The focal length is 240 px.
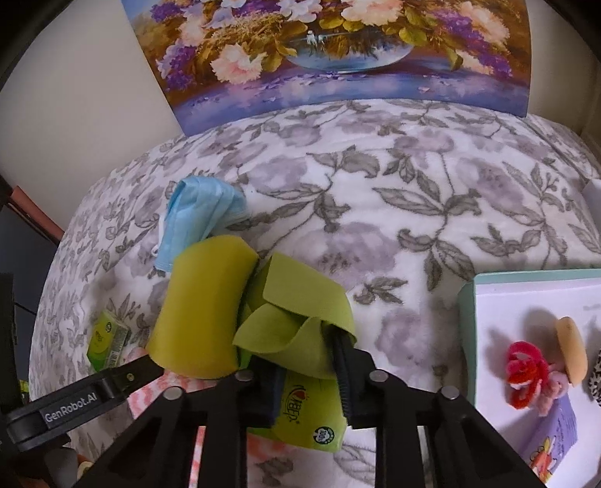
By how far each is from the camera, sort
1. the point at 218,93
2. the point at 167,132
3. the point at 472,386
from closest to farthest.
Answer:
the point at 472,386 < the point at 218,93 < the point at 167,132

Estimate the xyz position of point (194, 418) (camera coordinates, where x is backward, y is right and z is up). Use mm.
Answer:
(-58, -37, -58)

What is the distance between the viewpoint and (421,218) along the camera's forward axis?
0.545 ft

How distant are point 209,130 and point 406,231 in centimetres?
35.7

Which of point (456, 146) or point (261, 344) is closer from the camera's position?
point (261, 344)

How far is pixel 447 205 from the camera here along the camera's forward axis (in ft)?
0.54

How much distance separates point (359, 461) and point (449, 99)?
16.13 inches

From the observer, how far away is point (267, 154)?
0.26 m

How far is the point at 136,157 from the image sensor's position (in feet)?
1.45

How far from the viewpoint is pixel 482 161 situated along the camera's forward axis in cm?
17.8

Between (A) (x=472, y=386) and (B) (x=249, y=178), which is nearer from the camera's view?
(A) (x=472, y=386)

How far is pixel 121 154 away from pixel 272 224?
561 millimetres

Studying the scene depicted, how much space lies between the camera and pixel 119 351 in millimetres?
174

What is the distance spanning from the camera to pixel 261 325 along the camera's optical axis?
0.09 meters

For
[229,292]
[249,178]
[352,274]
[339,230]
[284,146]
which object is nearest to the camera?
[229,292]

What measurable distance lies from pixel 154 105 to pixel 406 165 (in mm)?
486

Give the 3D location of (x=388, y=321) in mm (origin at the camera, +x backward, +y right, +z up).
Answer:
(-136, 55, -48)

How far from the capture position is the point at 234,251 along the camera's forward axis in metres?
0.15

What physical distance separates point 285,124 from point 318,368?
0.962 ft

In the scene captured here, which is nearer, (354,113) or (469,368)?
(469,368)

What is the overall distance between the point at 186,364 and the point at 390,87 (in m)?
0.37

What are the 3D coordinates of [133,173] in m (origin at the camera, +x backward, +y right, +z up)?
(-0.393, -0.348, 0.157)

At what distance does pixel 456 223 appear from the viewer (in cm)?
15.5
